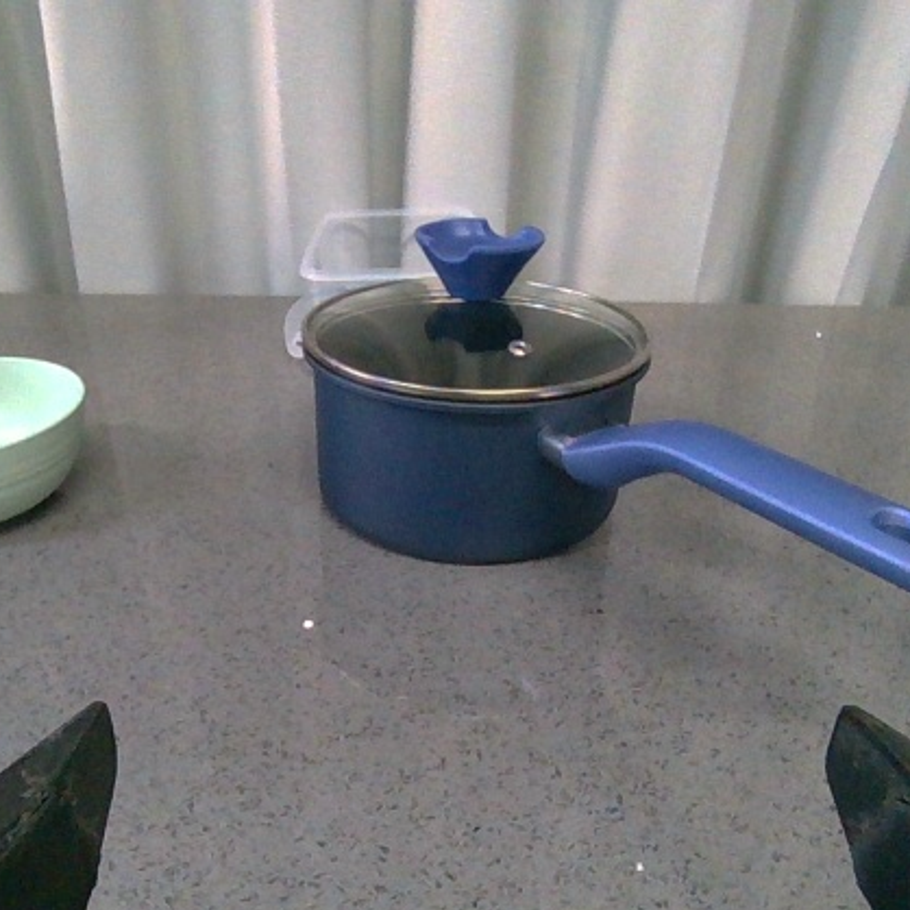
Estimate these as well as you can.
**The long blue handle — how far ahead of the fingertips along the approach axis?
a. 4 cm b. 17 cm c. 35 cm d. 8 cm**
b.

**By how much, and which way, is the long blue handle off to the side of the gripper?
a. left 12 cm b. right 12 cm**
b.

